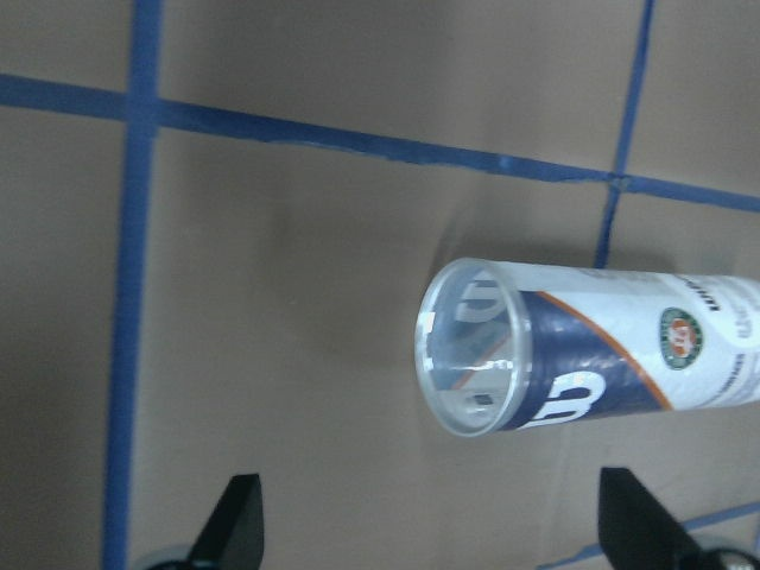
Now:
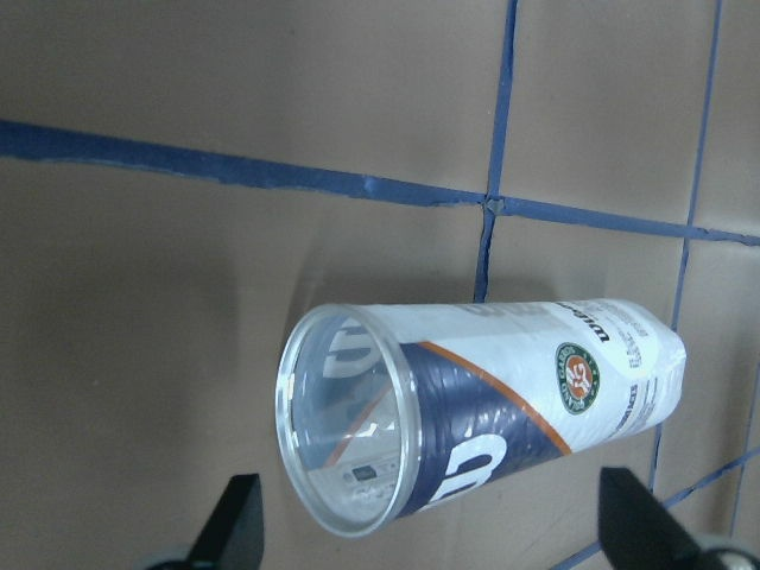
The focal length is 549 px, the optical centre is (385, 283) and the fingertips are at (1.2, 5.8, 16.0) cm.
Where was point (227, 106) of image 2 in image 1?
[394, 99]
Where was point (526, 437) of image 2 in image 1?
[624, 381]
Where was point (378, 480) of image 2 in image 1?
[493, 405]
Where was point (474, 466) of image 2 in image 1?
[574, 395]
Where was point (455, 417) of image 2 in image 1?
[561, 353]
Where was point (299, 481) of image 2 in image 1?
[430, 395]
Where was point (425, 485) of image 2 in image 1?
[531, 404]
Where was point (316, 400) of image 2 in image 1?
[449, 337]
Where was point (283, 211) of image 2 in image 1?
[432, 183]
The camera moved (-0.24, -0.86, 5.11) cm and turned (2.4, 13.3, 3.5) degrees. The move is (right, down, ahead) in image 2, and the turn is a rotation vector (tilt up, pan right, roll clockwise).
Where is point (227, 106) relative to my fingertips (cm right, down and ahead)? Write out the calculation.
Match in image 1: (394, 99)
Lens distortion: small
With the camera's turn undone = (394, 99) rotated by (-2.4, -13.3, -3.5) degrees = (255, 124)
Shift in x = 255 - 227 = 28 px
Pixels from centre = 255 - 385 = -130 px
Depth = (focal length * move right - pixels from centre * move ahead) / shift = (549 * (-0.24) - (-130) * 5.11) / 28 = (-131.76 - (-664.3)) / 28 = 532.54 / 28 = 19.0 cm
Right of the camera = (x - centre x) * depth / focal length = (227 - 385) * 19.0 / 549 = -5.5 cm
Down from the camera = (y - centre y) * depth / focal length = (106 - 283) * 19.0 / 549 = -6.1 cm
From the fingertips = (right, down, depth) - fingertips = (-5.5, -6.1, 19.0) - (1.2, 5.8, 16.0) = (-6.7, -11.9, 3.0) cm
Between the fingers? no
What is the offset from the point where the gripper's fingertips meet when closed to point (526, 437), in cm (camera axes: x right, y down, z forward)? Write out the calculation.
Match in image 1: (624, 381)
Lens distortion: small
With the camera's turn undone = (624, 381) rotated by (-2.4, -13.3, -3.5) degrees = (491, 387)
Shift in y = 387 - 437 = -50 px
Pixels from centre = 387 - 283 = 104 px
Depth = (focal length * move down - pixels from centre * move ahead) / shift = (549 * (-0.86) - 104 * 5.11) / (-50) = (-472.14 - 531.44) / (-50) = -1003.58 / (-50) = 20.1 cm
Right of the camera = (x - centre x) * depth / focal length = (526 - 385) * 20.1 / 549 = 5.2 cm
Down from the camera = (y - centre y) * depth / focal length = (437 - 283) * 20.1 / 549 = 5.6 cm
From the fingertips = (right, down, depth) - fingertips = (5.2, 5.6, 20.1) - (1.2, 5.8, 16.0) = (4.0, -0.2, 4.1) cm
Between the fingers? no
